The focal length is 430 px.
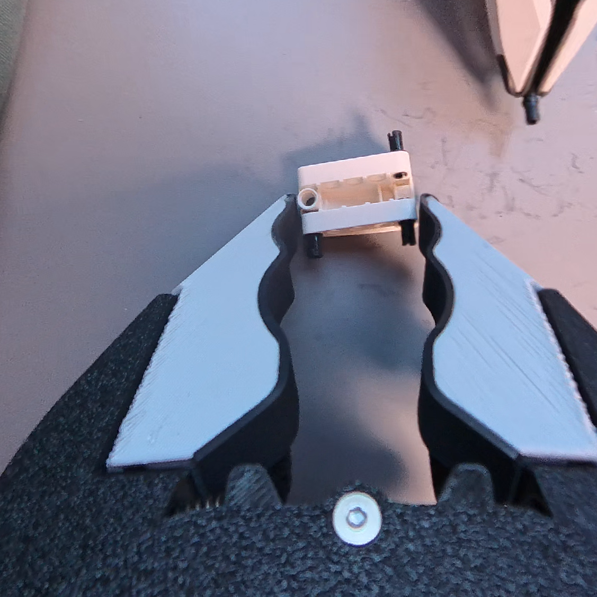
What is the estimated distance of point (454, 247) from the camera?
0.103 m

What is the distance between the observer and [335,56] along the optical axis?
15.7 centimetres

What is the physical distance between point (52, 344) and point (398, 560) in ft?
0.460

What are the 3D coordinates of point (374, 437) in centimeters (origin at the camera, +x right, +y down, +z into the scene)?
(2.6, 4.5, 14.6)

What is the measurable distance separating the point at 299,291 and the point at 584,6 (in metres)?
0.131

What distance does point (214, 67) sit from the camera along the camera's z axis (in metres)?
0.160

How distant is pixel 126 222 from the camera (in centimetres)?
15.8

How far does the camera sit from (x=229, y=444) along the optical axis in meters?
0.070

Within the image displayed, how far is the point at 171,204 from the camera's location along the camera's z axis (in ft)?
0.517

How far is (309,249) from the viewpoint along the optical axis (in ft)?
0.481

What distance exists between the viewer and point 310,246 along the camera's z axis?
0.146 metres

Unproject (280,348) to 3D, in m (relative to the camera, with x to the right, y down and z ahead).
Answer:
(-0.003, 0.008, 0.083)

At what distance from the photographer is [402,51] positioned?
155 mm

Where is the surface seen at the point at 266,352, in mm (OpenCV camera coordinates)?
(-5, 9, 82)
